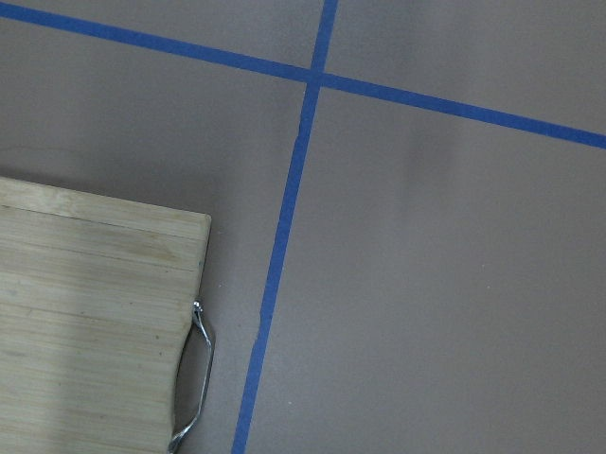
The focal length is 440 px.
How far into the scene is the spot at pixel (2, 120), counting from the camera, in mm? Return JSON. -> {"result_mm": 317}
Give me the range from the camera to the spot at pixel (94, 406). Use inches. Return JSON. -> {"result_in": 12.3}
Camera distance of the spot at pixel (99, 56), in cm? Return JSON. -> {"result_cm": 32.1}
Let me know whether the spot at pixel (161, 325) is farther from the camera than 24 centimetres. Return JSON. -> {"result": true}
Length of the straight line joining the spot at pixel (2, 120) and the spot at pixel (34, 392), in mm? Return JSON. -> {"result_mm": 197}
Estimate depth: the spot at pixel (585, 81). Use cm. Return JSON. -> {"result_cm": 34.6}
